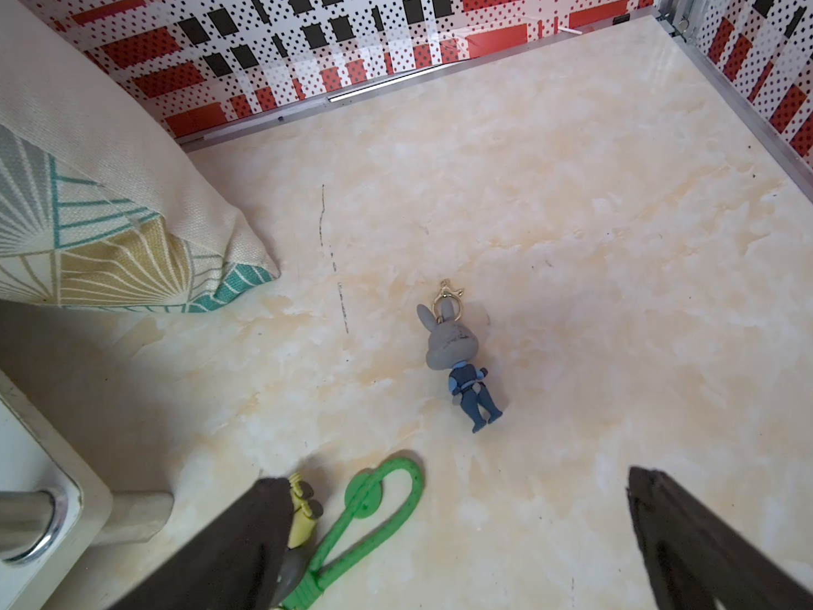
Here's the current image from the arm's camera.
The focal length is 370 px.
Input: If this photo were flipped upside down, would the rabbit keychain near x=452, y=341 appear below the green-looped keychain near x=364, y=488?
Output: yes
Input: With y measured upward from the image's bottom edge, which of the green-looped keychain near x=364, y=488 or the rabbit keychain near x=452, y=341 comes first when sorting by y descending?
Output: the rabbit keychain
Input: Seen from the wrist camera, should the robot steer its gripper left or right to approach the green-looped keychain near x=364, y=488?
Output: left
